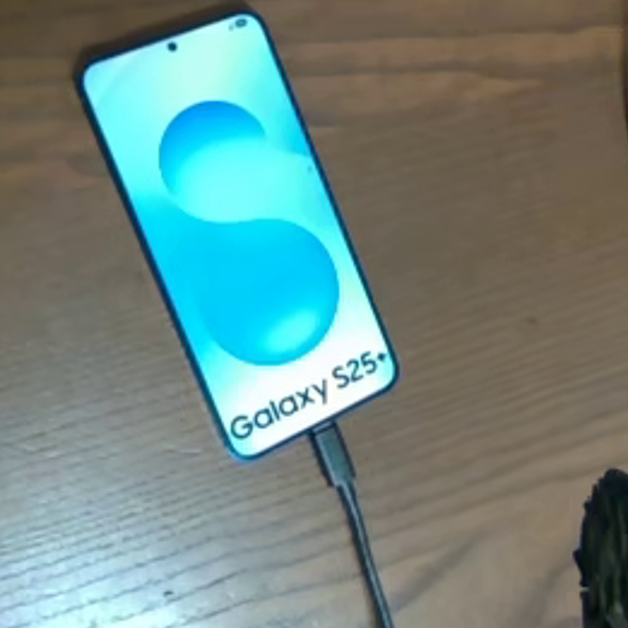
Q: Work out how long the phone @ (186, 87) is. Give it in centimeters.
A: Around 16.0 cm long.
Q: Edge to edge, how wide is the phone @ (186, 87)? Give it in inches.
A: About 2.9 in across.
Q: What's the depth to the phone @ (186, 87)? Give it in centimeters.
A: Its depth is about 28.7 cm.
